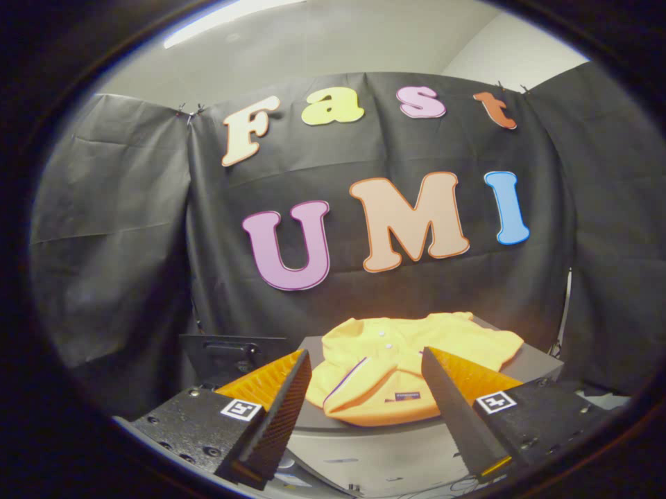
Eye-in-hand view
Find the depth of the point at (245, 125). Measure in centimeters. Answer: 71.9
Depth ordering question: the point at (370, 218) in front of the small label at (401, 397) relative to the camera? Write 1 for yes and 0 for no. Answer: 0
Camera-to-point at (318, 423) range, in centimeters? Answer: 17.1
